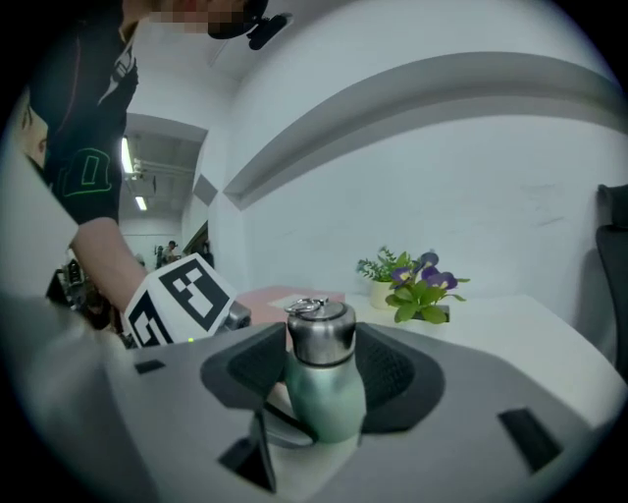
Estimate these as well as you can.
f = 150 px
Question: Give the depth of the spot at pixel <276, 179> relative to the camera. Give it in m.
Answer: 0.835 meters

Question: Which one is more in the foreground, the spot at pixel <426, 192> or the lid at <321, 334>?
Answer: the lid at <321, 334>

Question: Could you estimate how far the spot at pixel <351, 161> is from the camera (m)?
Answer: 0.538 meters

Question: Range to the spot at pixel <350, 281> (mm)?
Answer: 576 millimeters

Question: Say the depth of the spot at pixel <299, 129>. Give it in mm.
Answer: 553 millimeters

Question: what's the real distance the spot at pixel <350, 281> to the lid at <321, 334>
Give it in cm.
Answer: 49.8 centimeters

